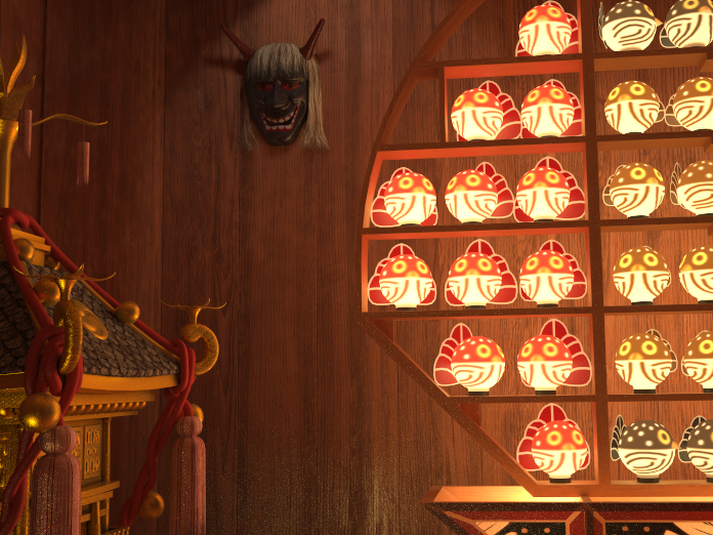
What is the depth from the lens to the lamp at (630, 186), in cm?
234.1
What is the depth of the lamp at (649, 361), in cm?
229.6
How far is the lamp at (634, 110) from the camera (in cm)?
237.3
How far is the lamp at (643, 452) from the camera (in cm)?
227.2
